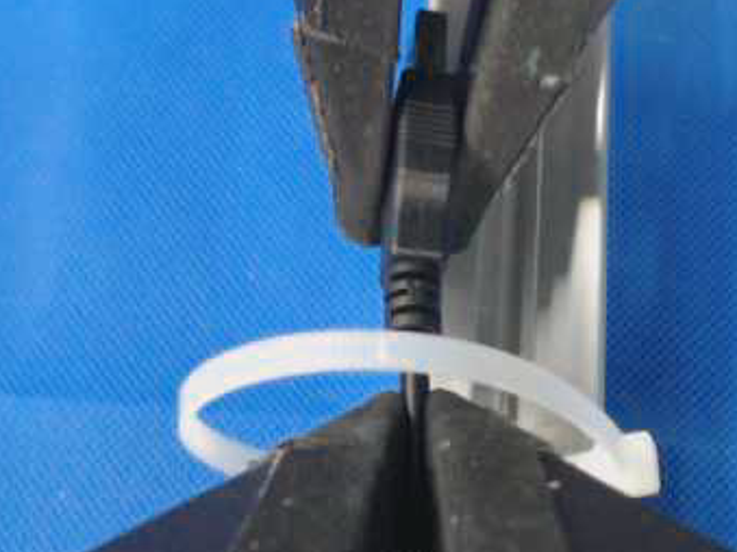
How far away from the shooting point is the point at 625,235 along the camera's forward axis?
24.3 centimetres

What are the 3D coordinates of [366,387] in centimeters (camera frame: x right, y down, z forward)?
(0.0, 1.8, 23.3)

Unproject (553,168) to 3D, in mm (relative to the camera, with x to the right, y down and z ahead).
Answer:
(29, -17, 223)

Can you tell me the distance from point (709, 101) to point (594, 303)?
6.3 centimetres

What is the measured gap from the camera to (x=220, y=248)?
0.812 ft

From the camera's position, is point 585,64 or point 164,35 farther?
point 164,35

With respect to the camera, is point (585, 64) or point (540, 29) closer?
point (540, 29)

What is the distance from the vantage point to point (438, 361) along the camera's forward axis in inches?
6.45

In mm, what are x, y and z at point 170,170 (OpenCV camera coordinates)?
(-35, -19, 255)

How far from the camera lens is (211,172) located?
254 mm

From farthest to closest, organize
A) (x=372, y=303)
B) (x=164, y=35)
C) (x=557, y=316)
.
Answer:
(x=164, y=35)
(x=372, y=303)
(x=557, y=316)

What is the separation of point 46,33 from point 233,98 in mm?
39

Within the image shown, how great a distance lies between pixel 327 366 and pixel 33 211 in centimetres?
12.0

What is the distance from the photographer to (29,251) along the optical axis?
0.25 m

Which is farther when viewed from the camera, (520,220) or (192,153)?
(192,153)

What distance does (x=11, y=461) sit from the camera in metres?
0.23

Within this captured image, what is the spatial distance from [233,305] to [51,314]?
31 mm

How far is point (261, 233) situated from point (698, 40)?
0.287 feet

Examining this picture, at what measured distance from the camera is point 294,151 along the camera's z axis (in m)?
0.26

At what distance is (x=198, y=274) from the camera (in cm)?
24.5

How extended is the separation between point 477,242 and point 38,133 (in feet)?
0.29

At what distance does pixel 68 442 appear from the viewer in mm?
233

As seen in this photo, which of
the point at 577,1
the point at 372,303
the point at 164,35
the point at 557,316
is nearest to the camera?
the point at 577,1
